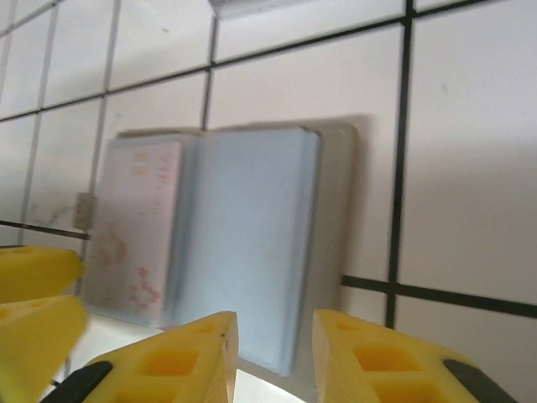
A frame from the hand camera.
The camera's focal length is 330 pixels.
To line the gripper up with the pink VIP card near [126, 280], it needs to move 77 millimetres left.
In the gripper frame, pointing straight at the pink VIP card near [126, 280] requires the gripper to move down.
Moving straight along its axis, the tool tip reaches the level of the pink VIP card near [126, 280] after 70 millimetres.
